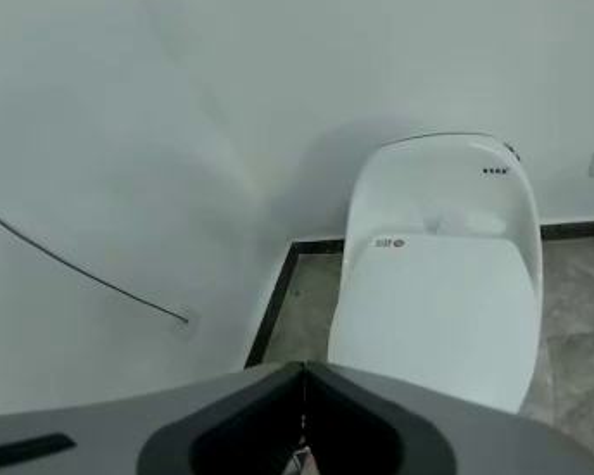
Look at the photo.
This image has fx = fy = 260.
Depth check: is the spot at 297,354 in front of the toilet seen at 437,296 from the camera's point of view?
no
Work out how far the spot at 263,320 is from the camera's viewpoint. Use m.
1.034
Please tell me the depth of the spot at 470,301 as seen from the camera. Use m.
0.404
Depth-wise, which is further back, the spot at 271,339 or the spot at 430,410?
spot at 271,339
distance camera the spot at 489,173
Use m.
0.429
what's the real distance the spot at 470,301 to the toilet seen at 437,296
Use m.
0.060
